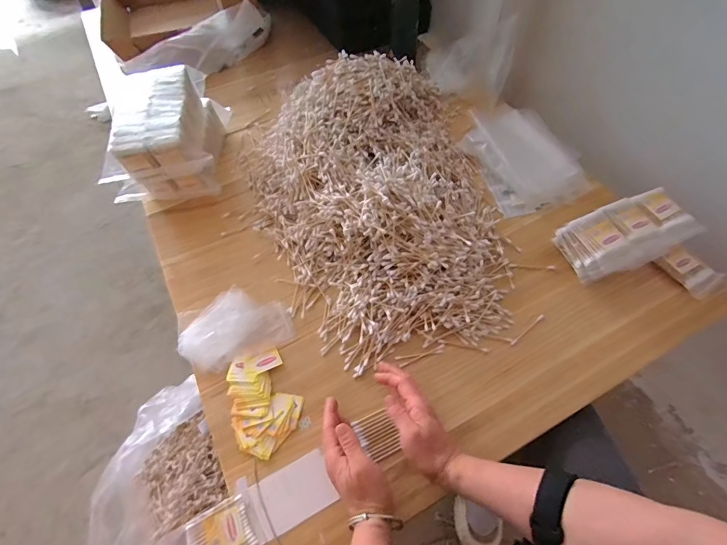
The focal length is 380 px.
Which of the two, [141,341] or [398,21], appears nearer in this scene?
[398,21]

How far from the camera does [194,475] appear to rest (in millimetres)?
773

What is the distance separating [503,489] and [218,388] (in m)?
0.36

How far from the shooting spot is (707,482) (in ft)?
2.37

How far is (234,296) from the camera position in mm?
570

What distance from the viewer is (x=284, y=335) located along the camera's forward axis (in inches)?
21.64

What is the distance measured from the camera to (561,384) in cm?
49.5

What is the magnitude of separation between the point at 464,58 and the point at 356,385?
26.05 inches

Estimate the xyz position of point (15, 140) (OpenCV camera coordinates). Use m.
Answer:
(-1.331, -0.506, 1.449)

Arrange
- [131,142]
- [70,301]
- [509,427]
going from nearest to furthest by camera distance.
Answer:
[509,427] → [131,142] → [70,301]

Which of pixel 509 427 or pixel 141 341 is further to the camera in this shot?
pixel 141 341

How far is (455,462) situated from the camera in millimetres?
394

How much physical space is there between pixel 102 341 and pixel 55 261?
253 millimetres

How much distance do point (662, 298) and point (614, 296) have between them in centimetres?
5.5

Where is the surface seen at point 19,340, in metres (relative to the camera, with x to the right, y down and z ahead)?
(-0.936, 0.185, 1.031)

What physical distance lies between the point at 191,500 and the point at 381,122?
80.6 cm

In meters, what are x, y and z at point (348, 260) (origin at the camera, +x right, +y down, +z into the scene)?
(-0.022, -0.018, 0.572)

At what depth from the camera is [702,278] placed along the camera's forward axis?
49.2 cm

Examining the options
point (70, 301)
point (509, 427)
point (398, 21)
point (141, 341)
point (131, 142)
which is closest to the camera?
point (509, 427)

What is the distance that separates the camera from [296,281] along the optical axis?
1.931 feet

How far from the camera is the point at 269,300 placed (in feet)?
1.92

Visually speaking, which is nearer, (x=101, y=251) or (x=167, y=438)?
(x=167, y=438)

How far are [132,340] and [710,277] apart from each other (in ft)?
4.18
